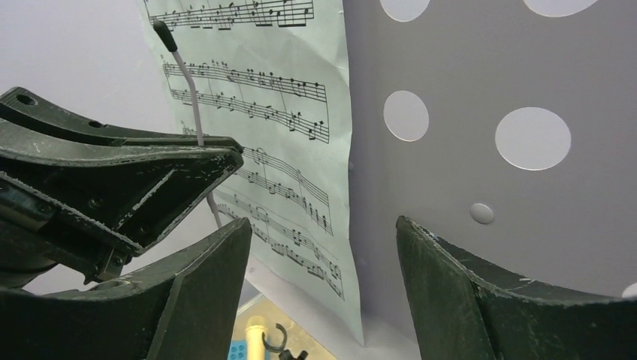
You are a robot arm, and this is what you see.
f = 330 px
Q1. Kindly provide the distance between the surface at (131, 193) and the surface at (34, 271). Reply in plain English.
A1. Taking depth into account, the surface at (131, 193) and the surface at (34, 271) are 3.0 inches apart.

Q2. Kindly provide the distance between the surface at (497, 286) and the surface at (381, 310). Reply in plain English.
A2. Taking depth into account, the surface at (497, 286) and the surface at (381, 310) are 5.5 inches apart.

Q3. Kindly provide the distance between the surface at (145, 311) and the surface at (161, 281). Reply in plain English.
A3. Taking depth into account, the surface at (145, 311) and the surface at (161, 281) are 0.5 inches apart.

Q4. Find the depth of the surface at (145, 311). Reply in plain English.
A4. The estimated depth of the surface at (145, 311) from the camera is 2.5 inches.

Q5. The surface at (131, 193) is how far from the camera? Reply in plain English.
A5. Relative to the camera, the surface at (131, 193) sits at a depth of 7.0 inches.

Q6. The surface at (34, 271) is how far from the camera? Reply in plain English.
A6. Relative to the camera, the surface at (34, 271) sits at a depth of 7.4 inches.

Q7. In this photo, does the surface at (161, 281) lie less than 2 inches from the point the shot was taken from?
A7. no

